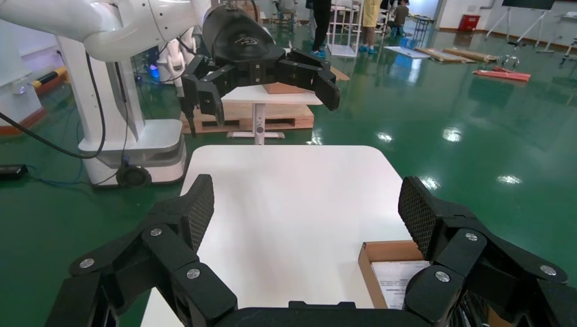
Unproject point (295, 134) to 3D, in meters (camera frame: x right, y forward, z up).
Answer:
(0.048, 2.703, 0.292)

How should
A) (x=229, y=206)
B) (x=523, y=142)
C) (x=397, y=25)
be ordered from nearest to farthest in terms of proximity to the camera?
(x=229, y=206) < (x=523, y=142) < (x=397, y=25)

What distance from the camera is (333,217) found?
25.78 inches

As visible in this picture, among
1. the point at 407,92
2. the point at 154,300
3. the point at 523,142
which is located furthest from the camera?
the point at 407,92

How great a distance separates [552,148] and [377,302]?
292.5 cm

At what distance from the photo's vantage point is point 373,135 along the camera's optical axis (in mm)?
2680

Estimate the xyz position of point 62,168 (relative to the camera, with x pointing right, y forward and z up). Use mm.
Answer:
(-1617, 2090, -14)

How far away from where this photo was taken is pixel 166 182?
198.1cm

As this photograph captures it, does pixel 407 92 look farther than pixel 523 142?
Yes

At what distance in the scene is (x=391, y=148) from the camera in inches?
98.38

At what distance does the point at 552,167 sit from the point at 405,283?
2.530 metres

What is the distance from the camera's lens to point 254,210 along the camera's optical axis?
0.674 m

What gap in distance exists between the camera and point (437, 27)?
21.219 feet

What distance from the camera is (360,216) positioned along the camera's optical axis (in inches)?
25.84

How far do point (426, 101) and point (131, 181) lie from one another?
3.052m

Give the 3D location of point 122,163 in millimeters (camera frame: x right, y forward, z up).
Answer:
(-1029, 1805, 22)

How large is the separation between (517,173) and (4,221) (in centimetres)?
336.8

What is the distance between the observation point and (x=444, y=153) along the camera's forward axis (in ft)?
7.975

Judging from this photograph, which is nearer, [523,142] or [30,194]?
[30,194]

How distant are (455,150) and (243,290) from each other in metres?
2.472

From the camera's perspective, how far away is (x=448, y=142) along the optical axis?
2.585m

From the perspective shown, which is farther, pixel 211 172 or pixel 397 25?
pixel 397 25

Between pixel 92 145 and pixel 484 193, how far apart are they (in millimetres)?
2445
